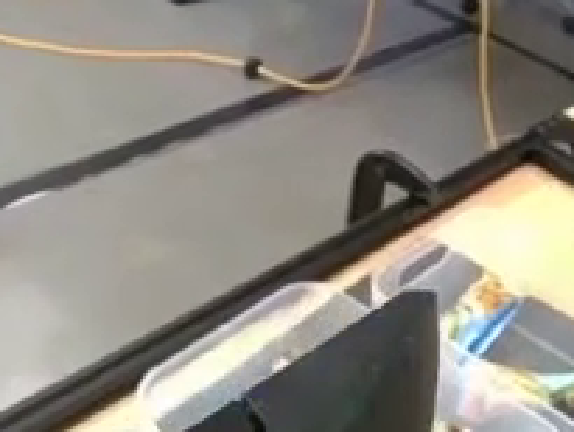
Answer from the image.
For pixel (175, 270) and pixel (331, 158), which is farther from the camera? Pixel (331, 158).
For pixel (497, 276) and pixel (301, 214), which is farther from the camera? Pixel (301, 214).
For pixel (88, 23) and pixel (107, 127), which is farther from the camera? Pixel (88, 23).
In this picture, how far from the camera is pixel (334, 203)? Approx. 7.6 ft.
